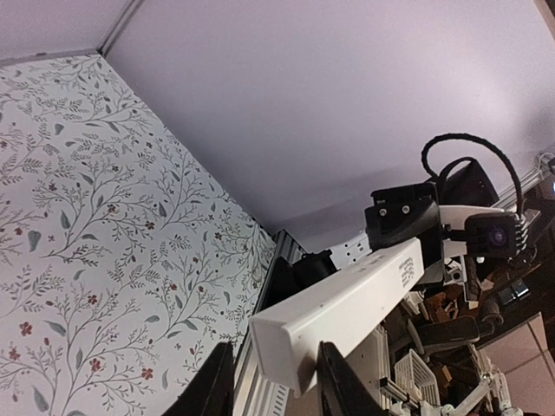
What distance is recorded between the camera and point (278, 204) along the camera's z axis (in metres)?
0.790

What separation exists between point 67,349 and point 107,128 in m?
0.427

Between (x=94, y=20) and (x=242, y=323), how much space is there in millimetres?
772

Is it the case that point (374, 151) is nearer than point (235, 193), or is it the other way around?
point (374, 151)

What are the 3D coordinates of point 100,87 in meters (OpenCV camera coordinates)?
(-0.400, -0.267, 0.562)

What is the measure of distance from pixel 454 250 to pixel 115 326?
1.343 feet

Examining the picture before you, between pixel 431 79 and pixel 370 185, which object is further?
pixel 370 185

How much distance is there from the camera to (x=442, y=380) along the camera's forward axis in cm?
226.5

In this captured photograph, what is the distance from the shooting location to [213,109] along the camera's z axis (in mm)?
706

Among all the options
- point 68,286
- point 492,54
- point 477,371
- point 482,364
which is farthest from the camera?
point 482,364

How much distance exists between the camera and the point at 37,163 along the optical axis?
0.357 m

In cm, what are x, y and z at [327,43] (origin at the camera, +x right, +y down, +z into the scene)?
(11.7, -35.6, 58.8)

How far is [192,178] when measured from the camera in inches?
25.78

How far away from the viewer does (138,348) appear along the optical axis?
1.114ft

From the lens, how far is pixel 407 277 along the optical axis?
0.170 metres

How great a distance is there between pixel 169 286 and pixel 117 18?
0.690m

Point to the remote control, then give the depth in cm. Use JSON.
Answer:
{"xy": [347, 303], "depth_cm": 11.4}

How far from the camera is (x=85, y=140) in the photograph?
461 mm
